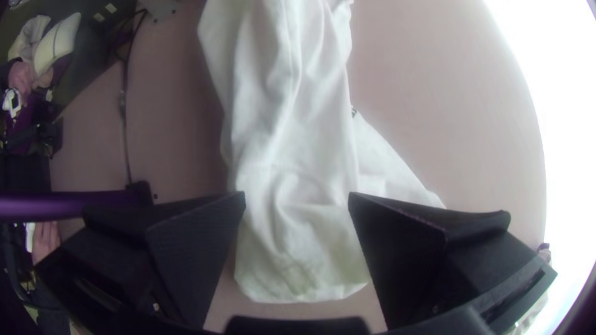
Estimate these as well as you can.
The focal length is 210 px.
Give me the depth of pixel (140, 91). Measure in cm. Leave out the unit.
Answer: 25.3
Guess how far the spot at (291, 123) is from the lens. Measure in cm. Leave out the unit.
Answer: 14.9
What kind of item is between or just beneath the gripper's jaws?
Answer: A piece of cloth
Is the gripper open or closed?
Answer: The gripper is open, with a gap between its two jaws.
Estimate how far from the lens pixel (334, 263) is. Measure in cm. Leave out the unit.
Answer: 13.5
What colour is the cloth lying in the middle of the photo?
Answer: White
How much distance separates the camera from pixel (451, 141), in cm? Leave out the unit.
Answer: 22.8
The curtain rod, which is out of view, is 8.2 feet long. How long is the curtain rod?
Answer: The curtain rod is 8.2 feet long.
